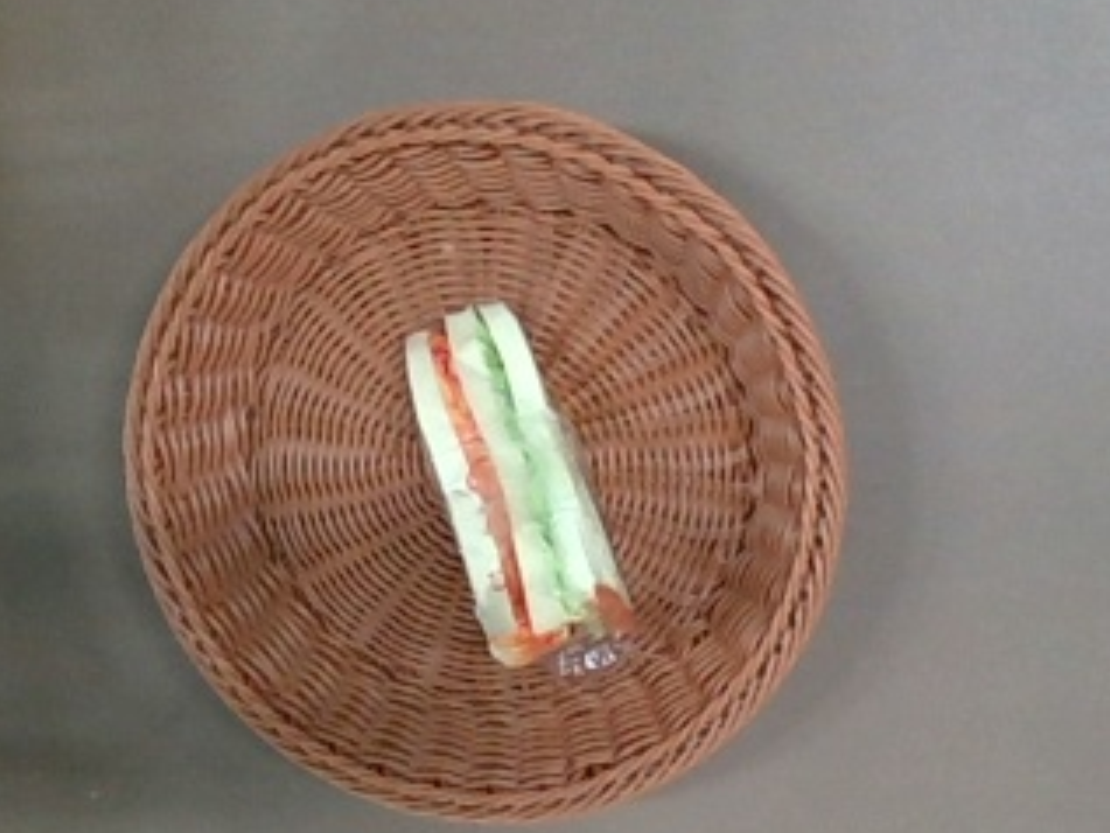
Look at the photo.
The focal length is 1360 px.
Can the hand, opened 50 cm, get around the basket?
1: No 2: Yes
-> 2
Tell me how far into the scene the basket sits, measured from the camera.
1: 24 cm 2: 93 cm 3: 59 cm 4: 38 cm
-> 3
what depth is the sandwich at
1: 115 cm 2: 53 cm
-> 2
